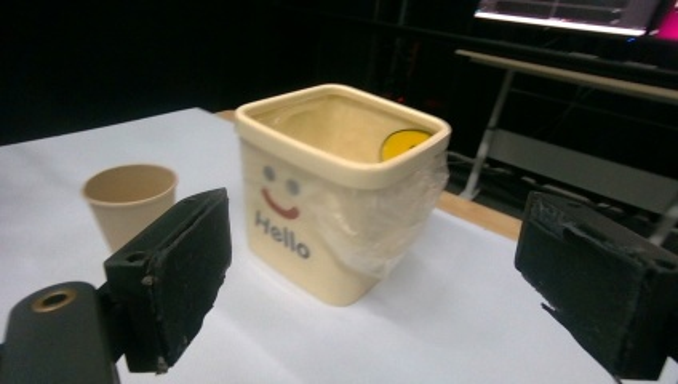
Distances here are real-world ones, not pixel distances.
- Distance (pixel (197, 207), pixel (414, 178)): 219 mm
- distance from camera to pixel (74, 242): 346 mm
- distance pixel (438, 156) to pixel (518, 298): 171 mm
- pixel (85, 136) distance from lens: 551 mm
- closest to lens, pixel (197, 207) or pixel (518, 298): Pixel (197, 207)
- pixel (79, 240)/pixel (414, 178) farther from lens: Pixel (79, 240)
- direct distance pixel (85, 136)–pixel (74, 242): 284 mm
